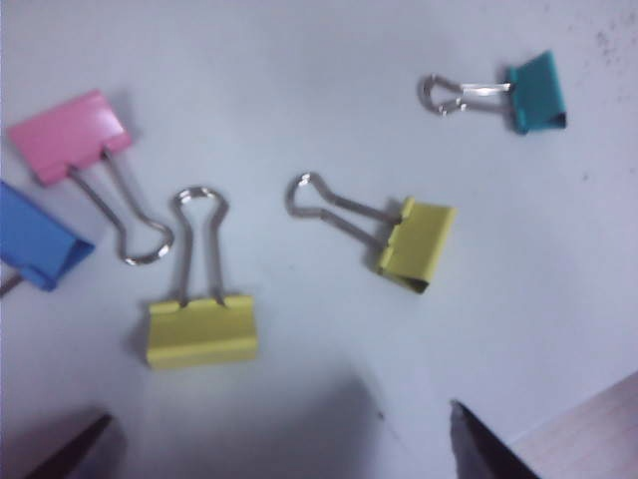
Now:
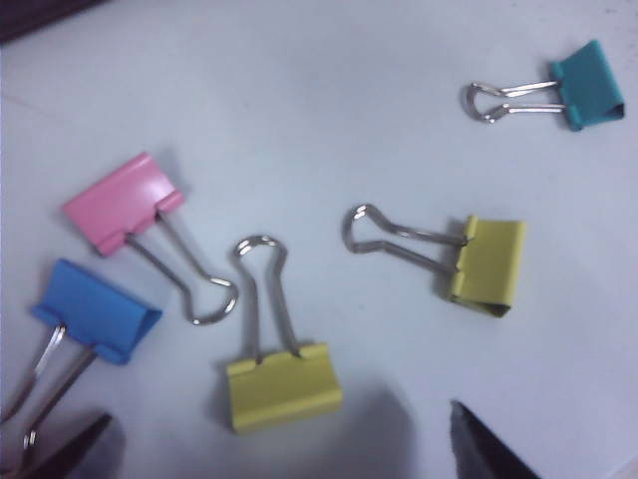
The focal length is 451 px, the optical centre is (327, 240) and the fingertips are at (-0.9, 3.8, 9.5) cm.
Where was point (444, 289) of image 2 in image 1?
[373, 262]
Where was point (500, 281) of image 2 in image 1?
[424, 260]
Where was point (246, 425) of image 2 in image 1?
[159, 359]
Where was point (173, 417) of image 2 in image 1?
[91, 346]
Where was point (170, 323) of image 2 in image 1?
[102, 259]
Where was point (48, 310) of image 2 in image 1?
out of view
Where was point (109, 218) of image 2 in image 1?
[53, 148]
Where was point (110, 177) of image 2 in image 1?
[58, 109]
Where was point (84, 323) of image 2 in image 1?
[13, 245]
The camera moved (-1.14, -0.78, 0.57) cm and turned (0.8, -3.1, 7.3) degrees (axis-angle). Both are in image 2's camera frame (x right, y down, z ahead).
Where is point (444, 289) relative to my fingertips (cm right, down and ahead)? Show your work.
In image 1: (373, 262)
Lens distortion: small
Without the rotation = (373, 262) rotated by (-0.8, 3.1, -7.3) degrees = (401, 261)
Disparity in x = 401 - 444 = -43 px
Pixels from centre = 401 - 327 = 74 px
Depth = (focal length * move right - pixels from centre * move ahead) / disparity = (451 * (-1.14) - 74 * 0.57) / (-43) = (-514.14 - 42.18) / (-43) = -556.32 / (-43) = 12.9 cm
Right of the camera = (x - centre x) * depth / focal length = (444 - 327) * 12.9 / 451 = 3.3 cm
Down from the camera = (y - centre y) * depth / focal length = (289 - 240) * 12.9 / 451 = 1.4 cm
From the fingertips = (right, down, depth) - fingertips = (3.3, 1.4, 12.9) - (-0.9, 3.8, 9.5) = (4.2, -2.4, 3.4) cm
Between the fingers? no
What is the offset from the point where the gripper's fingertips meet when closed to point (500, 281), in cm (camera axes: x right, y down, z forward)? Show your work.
In image 1: (424, 260)
Lens distortion: small
Without the rotation = (424, 260) rotated by (-0.8, 3.1, -7.3) degrees = (452, 252)
Disparity in x = 452 - 500 = -48 px
Pixels from centre = 452 - 327 = 125 px
Depth = (focal length * move right - pixels from centre * move ahead) / disparity = (451 * (-1.14) - 125 * 0.57) / (-48) = (-514.14 - 71.25) / (-48) = -585.39 / (-48) = 12.2 cm
Right of the camera = (x - centre x) * depth / focal length = (500 - 327) * 12.2 / 451 = 4.7 cm
Down from the camera = (y - centre y) * depth / focal length = (281 - 240) * 12.2 / 451 = 1.1 cm
From the fingertips = (right, down, depth) - fingertips = (4.7, 1.1, 12.2) - (-0.9, 3.8, 9.5) = (5.6, -2.7, 2.7) cm
Between the fingers? no
